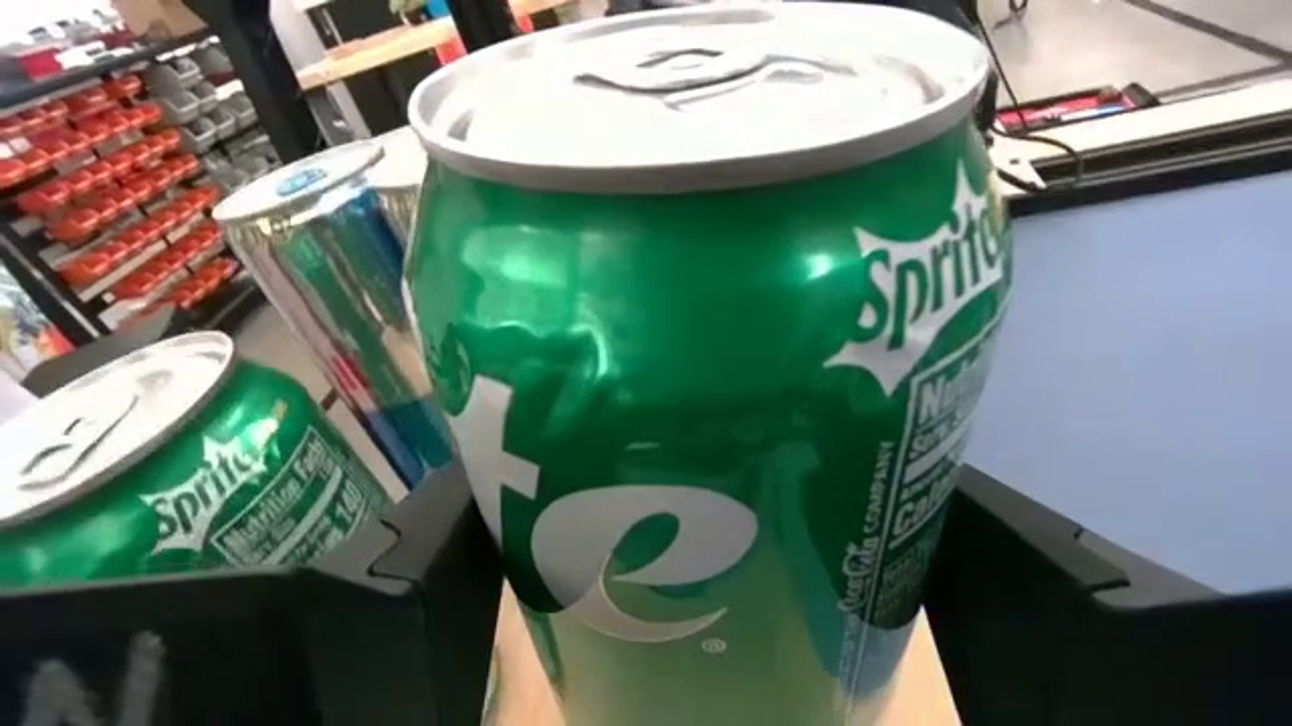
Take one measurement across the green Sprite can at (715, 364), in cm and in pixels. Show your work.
Physical size ≈ 5.9 cm
Edge pixels: (428, 364), (988, 364)
Apparent size = 988 - 428 = 560 px
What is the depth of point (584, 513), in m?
0.066
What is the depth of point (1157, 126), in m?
0.612
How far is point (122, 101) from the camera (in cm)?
316.2
